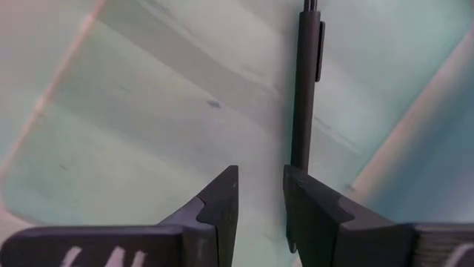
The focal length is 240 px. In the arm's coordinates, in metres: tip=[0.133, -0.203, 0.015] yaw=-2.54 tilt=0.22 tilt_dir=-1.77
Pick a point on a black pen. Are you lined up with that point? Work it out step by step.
Black pen: pixel (304, 88)
Where the gripper would land: (252, 156)
Gap right in the picture ~ 0.025 m
Gap up in the picture ~ 0.038 m
Picture right, in the arm's axes = (cos(yaw), sin(yaw)) = (cos(-2.54), sin(-2.54)) = (-0.824, -0.566)
Picture up, in the arm's axes = (-sin(yaw), cos(yaw)) = (0.566, -0.824)
Move = gap right * picture right + gap up * picture up = 0.025 * (-0.824, -0.566) + 0.038 * (0.566, -0.824) = (0.001, -0.045) m
Goal = tip + move = (0.133, -0.203) + (0.001, -0.045) = (0.134, -0.248) m
Length of the move = sqrt(0.001**2 + (-0.045)**2) = 0.045 m
Lined up (within 0.02 m)? 0.045 >= 0.02, so no
